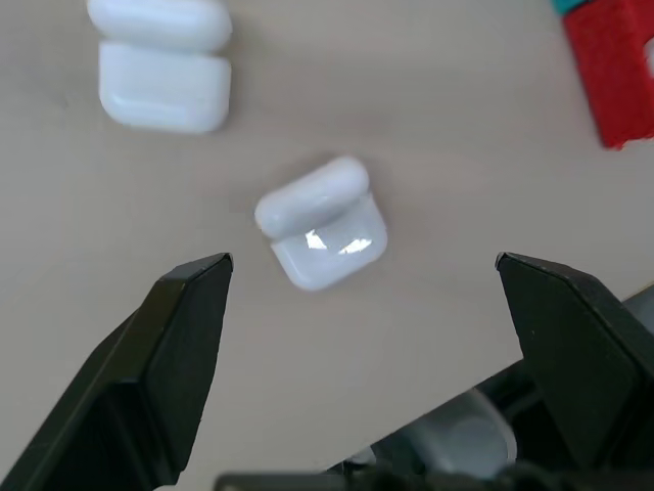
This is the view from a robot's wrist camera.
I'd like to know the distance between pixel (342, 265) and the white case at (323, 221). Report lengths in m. Around 0.022 metres, point to point.
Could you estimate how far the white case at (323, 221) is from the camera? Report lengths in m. Roughly 0.172 metres from the viewpoint.
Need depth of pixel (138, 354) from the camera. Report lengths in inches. Its depth is about 2.4 inches.
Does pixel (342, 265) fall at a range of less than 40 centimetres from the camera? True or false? true
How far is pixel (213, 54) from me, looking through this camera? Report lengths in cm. The depth is 15.6 centimetres.
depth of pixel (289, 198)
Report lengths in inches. The depth is 6.4 inches.
